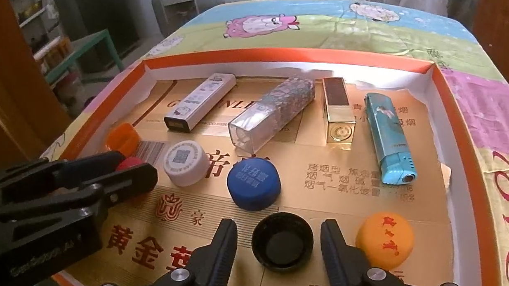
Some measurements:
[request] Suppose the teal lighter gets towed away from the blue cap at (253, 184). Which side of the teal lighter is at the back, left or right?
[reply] left
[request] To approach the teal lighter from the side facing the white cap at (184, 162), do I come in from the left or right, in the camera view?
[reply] left
